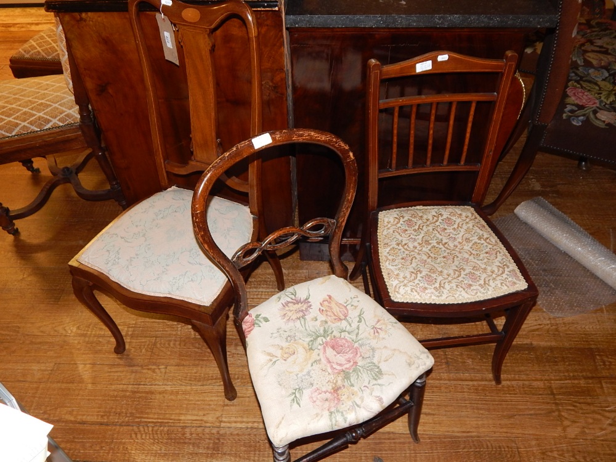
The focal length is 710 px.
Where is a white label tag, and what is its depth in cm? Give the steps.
Position in the image: (167, 39)
Edges: (159, 13), (175, 64)
Size in pixels = √((175 − 159)² + (64 − 13)²) = 53 px
True size ≈ 12.7 cm
Depth = focal length × true size / size in pixels = 710 × 12.7 / 53 = 170.1 cm
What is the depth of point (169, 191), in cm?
180.2
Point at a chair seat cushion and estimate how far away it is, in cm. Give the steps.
Position in the image: (328, 359)
Edges: (248, 366), (424, 348)
Size in pixels = √((424 − 248)² + (366 − 348)²) = 177 px
True size ≈ 37.1 cm
Depth = focal length × true size / size in pixels = 710 × 37.1 / 177 = 148.8 cm
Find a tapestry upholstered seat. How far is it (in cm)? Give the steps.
Position in the image: (443, 256)
Edges: (377, 238), (525, 281)
Size in pixels = √((525 − 377)² + (281 − 238)²) = 154 px
True size ≈ 35.9 cm
Depth = focal length × true size / size in pixels = 710 × 35.9 / 154 = 165.5 cm
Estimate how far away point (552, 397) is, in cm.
180.9
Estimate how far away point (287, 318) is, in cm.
154.0
